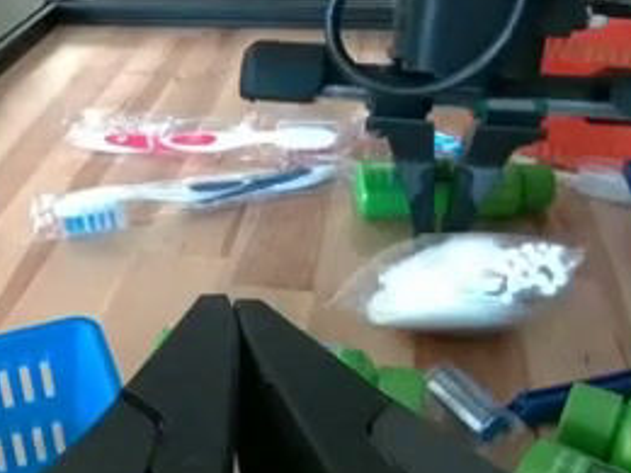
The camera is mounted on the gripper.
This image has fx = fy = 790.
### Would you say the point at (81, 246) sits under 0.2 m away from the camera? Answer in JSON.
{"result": false}

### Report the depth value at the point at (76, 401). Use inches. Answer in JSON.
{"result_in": 10.3}

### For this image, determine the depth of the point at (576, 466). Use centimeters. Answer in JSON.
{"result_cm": 26.2}

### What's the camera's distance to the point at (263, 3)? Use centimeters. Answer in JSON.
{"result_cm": 71.6}

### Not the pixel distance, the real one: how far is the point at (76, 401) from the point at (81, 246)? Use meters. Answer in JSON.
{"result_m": 0.155}

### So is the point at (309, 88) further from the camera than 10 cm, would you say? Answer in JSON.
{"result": true}

